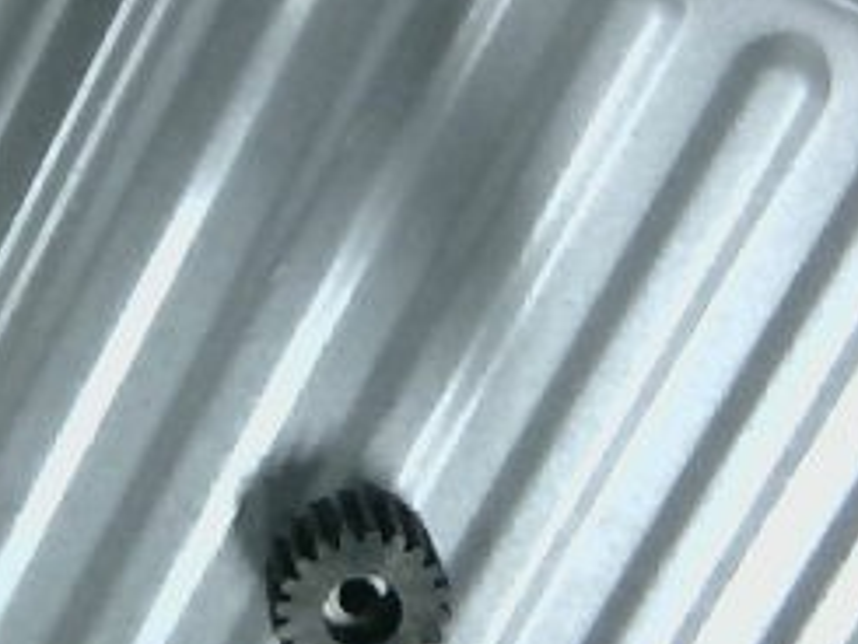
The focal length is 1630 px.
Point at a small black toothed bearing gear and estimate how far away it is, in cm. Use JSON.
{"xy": [355, 579], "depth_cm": 19.3}
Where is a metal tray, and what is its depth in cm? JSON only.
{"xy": [481, 89], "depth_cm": 19.1}
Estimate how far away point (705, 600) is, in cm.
20.3
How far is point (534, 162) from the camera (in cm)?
19.3
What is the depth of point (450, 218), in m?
0.194
